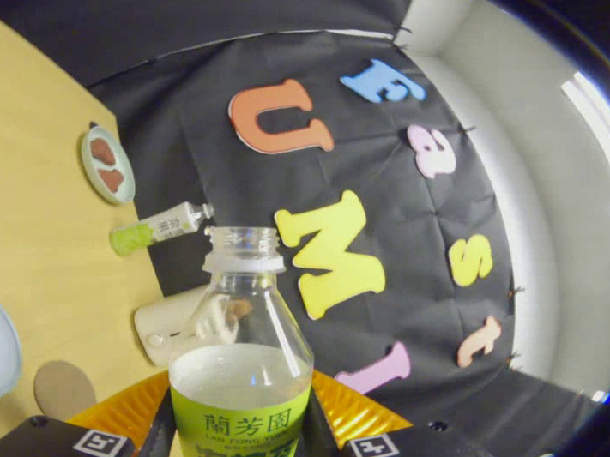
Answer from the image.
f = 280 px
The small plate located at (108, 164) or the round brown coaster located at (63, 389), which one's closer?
It's the round brown coaster.
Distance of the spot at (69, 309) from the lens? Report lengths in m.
The camera is 0.267 m from the spot at (69, 309).
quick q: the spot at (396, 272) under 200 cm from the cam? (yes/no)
Yes
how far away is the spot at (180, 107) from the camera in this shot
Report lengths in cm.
I'd estimate 69.3 cm.
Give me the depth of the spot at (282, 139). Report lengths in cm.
Roughly 77.5 cm.
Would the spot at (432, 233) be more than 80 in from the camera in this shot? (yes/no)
No
